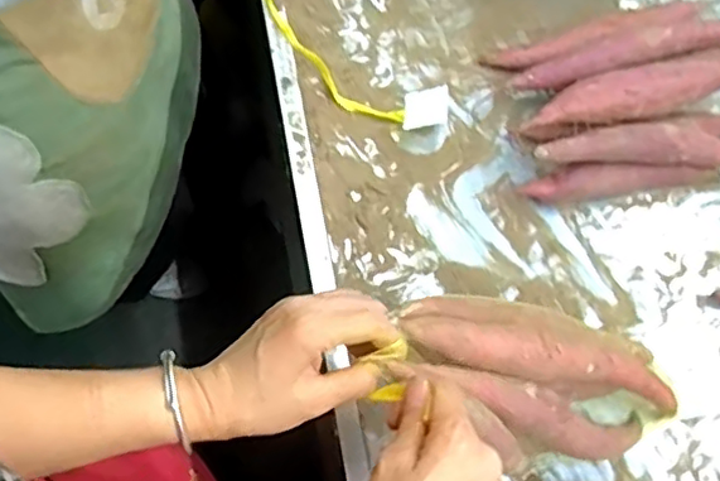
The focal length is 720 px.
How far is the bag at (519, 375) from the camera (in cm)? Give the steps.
Opposite edges: (415, 369), (653, 369)
Actual span ≈ 17.8 cm
Apparent span = 653 - 415 = 238 px
Distance = focal length * actual span / apparent span = 720 * 17.8 / 238 = 53.8 cm
